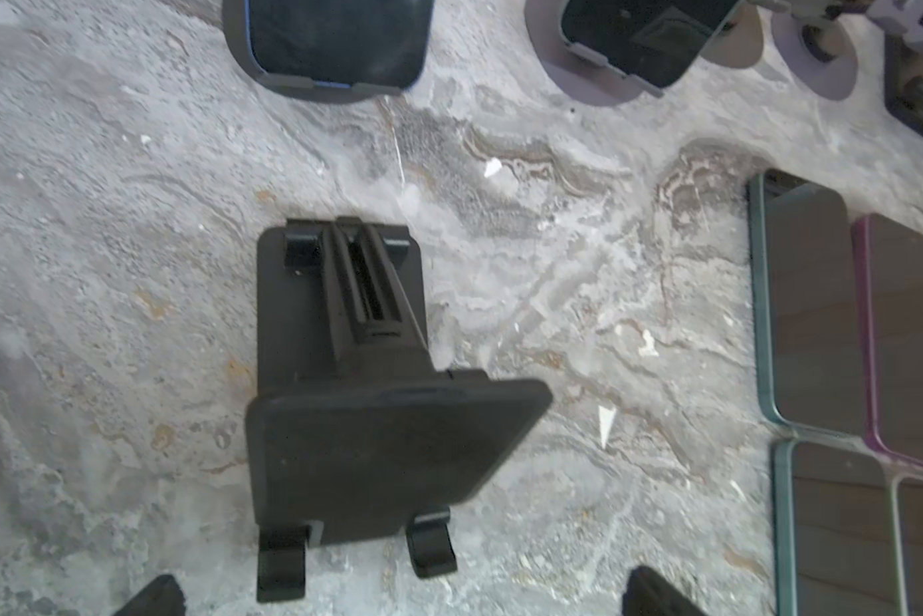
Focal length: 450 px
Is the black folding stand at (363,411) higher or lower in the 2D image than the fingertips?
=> The black folding stand at (363,411) is higher in the 2D image.
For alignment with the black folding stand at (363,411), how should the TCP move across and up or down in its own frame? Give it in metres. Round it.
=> Move 0.01 metres to the left and 0.04 metres up.
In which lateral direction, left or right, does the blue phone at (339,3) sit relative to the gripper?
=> Confirmed: left.
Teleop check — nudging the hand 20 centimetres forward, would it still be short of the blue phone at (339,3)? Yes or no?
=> no
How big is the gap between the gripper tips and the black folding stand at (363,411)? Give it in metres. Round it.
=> 0.04 metres from the fingertips.
